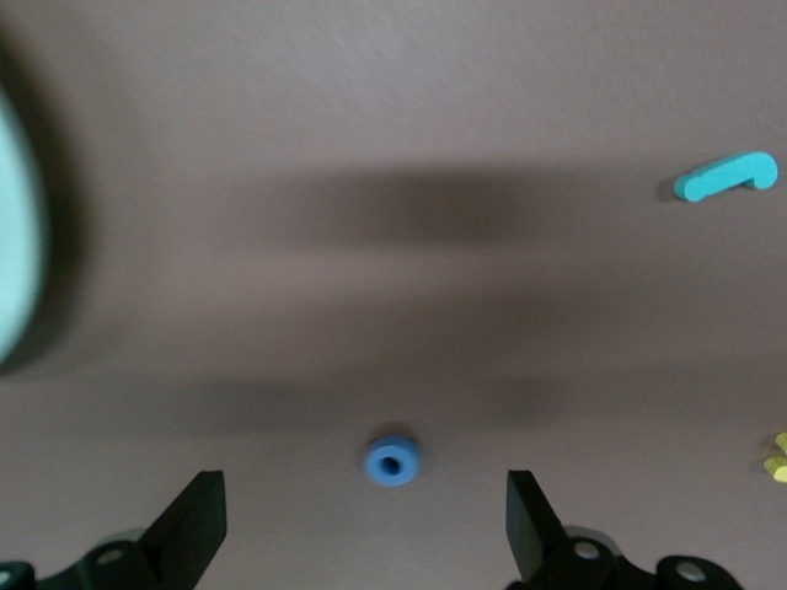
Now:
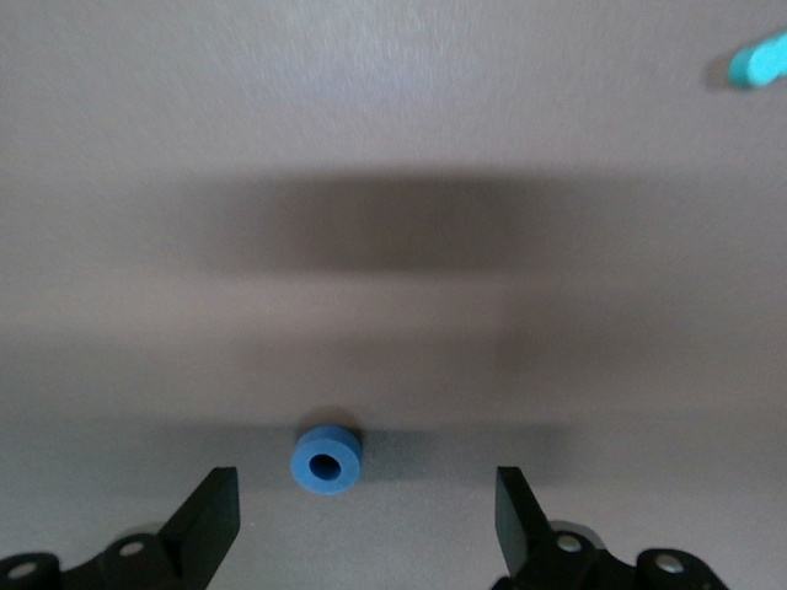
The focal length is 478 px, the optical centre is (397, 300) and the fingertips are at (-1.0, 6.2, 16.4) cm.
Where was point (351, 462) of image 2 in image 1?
[410, 461]
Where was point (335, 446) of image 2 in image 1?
[397, 451]
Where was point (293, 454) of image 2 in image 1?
[367, 456]
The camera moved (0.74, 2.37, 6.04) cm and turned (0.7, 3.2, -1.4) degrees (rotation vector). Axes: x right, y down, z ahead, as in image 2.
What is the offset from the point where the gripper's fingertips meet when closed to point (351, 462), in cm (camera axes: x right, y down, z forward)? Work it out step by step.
In image 1: (410, 461)
Lens distortion: small
Corrected for the turn = (410, 461) rotated by (-0.7, -3.2, 1.4) degrees = (379, 468)
Shift in x = 379 − 351 = 28 px
Pixels from centre = 379 − 397 = -18 px
Depth = (focal length × move right − pixels from centre × move ahead) ÷ shift = (478 × 0.74 − (-18) × 6.04) ÷ 28 = (353.72 − (-108.72)) ÷ 28 = 462.44 ÷ 28 = 16.5 cm
Right of the camera = (x − centre x) × depth ÷ focal length = (351 − 397) × 16.5 ÷ 478 = -1.6 cm
Down from the camera = (y − centre y) × depth ÷ focal length = (462 − 300) × 16.5 ÷ 478 = 5.6 cm
From the fingertips = (right, down, depth) − fingertips = (-1.6, 5.6, 16.5) − (-1.0, 6.2, 16.4) = (-0.6, -0.6, 0.1) cm
Would closing now pinch that exact spot? yes
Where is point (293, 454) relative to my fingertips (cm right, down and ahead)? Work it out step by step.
In image 1: (367, 456)
Lens distortion: small
Corrected for the turn = (367, 456) rotated by (-0.7, -3.2, 1.4) degrees = (336, 462)
Shift in x = 336 − 293 = 43 px
Pixels from centre = 336 − 397 = -61 px
Depth = (focal length × move right − pixels from centre × move ahead) ÷ shift = (478 × 0.74 − (-61) × 6.04) ÷ 43 = (353.72 − (-368.44)) ÷ 43 = 722.16 ÷ 43 = 16.8 cm
Right of the camera = (x − centre x) × depth ÷ focal length = (293 − 397) × 16.8 ÷ 478 = -3.7 cm
Down from the camera = (y − centre y) × depth ÷ focal length = (454 − 300) × 16.8 ÷ 478 = 5.4 cm
From the fingertips = (right, down, depth) − fingertips = (-3.7, 5.4, 16.8) − (-1.0, 6.2, 16.4) = (-2.7, -0.8, 0.4) cm
Would closing now pinch that exact spot? maybe
